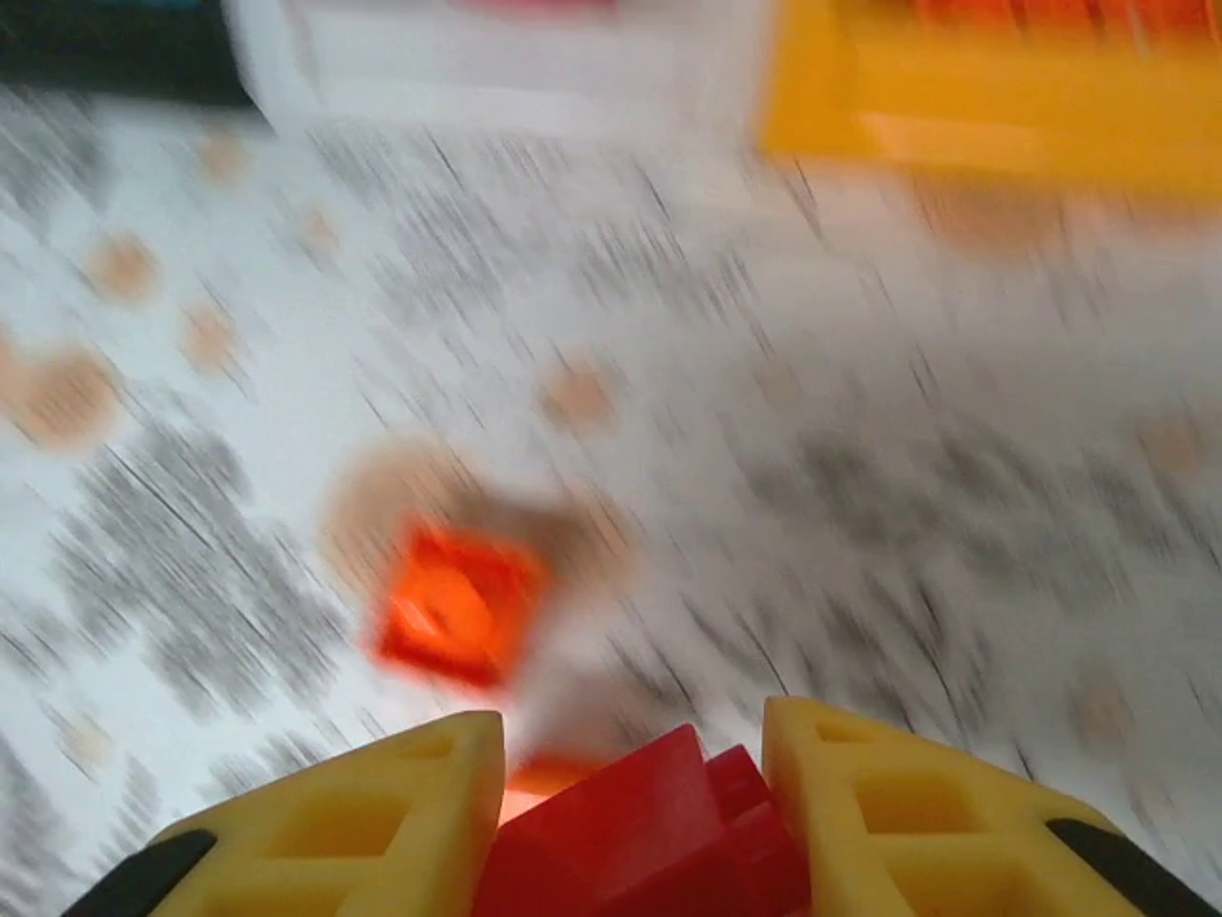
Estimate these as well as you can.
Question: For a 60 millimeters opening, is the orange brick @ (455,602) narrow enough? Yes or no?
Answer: Yes.

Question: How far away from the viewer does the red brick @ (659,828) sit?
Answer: Around 75 millimeters.

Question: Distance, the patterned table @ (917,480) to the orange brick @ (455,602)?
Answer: Around 109 millimeters.

